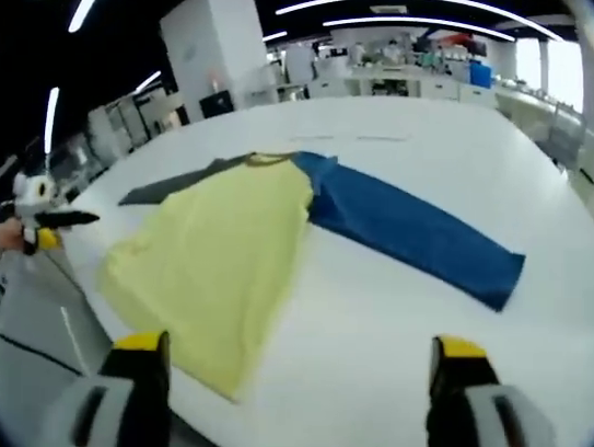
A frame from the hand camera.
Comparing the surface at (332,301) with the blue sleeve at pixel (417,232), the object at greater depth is the blue sleeve at pixel (417,232).
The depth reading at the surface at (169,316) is 8.5 inches.
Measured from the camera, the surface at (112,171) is 45.0 inches away.
